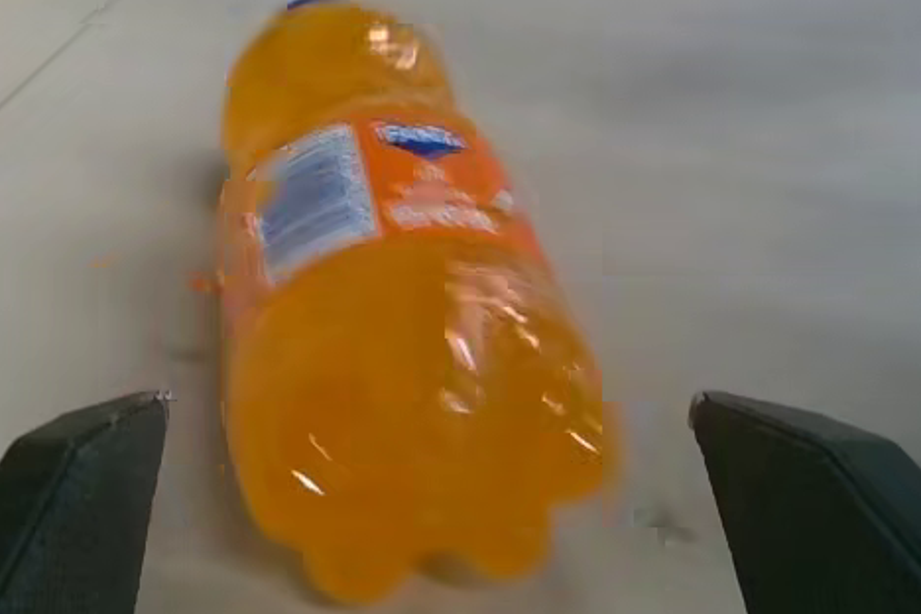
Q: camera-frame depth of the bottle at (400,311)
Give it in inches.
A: 4.3 in
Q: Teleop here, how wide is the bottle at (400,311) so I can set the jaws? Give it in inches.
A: 2.2 in
